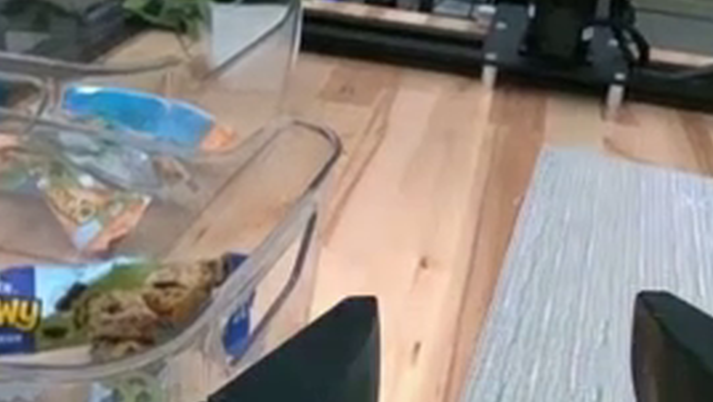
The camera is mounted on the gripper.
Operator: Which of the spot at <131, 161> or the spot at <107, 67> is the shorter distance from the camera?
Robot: The spot at <131, 161>
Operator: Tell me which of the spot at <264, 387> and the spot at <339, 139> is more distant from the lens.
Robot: The spot at <339, 139>
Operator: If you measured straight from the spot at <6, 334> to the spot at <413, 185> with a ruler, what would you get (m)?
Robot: About 0.291 meters
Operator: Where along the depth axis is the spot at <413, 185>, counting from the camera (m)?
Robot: About 0.547 meters
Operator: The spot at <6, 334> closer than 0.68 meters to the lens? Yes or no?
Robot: Yes
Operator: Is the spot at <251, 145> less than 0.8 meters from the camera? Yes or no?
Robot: Yes
